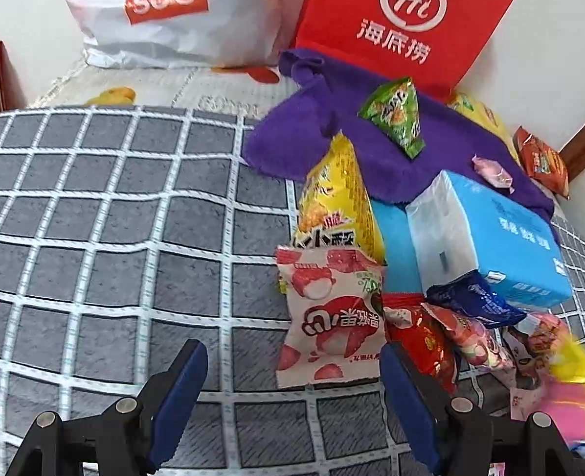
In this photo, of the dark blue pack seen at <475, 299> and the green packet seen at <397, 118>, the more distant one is the green packet.
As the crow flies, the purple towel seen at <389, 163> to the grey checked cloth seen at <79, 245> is 22 cm.
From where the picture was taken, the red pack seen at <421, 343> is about 14 cm away.
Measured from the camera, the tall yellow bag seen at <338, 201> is 16 cm away.
